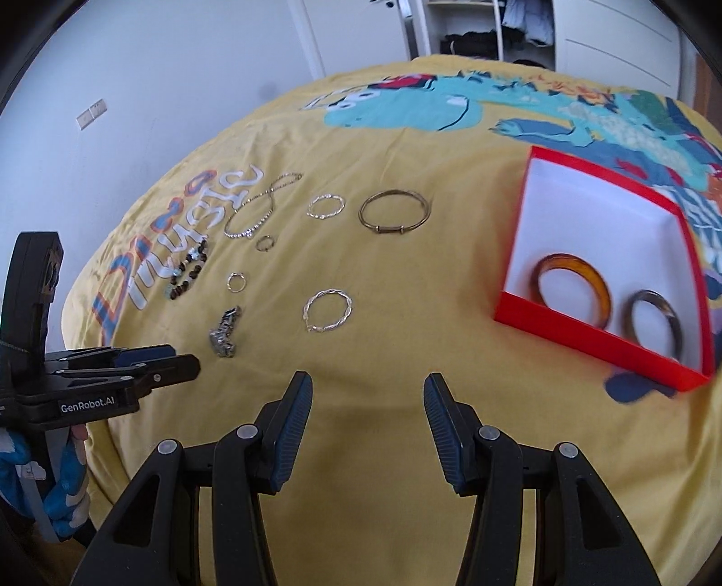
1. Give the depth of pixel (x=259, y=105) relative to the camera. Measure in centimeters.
157.6 cm
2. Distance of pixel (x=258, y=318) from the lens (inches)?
8.9 in
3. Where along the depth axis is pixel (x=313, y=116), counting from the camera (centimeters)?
52.8 cm
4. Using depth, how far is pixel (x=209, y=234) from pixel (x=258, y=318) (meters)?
0.186 m
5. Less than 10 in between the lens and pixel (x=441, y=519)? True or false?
true
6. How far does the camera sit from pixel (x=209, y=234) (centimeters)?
33.0 cm
